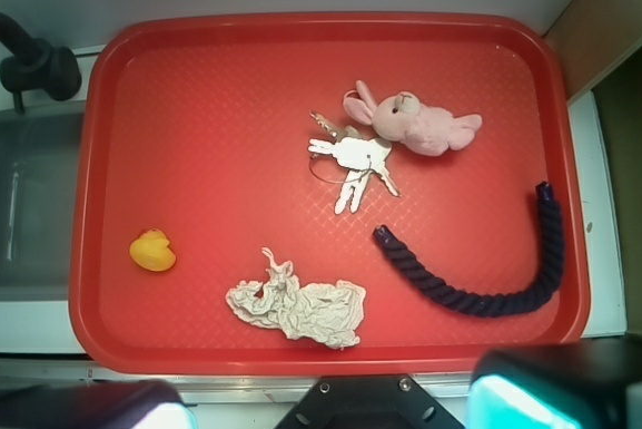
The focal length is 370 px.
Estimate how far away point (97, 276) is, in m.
0.287
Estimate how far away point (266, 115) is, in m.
0.300
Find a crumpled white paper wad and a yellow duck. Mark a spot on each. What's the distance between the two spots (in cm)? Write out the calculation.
Crumpled white paper wad: at (303, 305), depth ≈ 26.6 cm
Yellow duck: at (151, 252), depth ≈ 27.1 cm
Difference in the image plane ≈ 12.0 cm
Depth difference = 27.1 − 26.6 = 0.5 cm
Distance = √(difference in the image plane² + depth difference²) = √(12.0² + 0.5²) = 12.0 cm
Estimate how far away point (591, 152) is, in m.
0.299
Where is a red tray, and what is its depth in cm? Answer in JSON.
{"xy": [198, 105], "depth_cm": 30.1}
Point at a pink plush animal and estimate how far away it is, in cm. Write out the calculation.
Location: (420, 123)
Edge pixels: (343, 100), (471, 142)
Apparent size = √((471 − 343)² + (142 − 100)²) = 135 px
Physical size ≈ 10.3 cm
Distance from the camera = focal length × physical size / apparent size = 370 × 10.3 / 135 = 28.2 cm
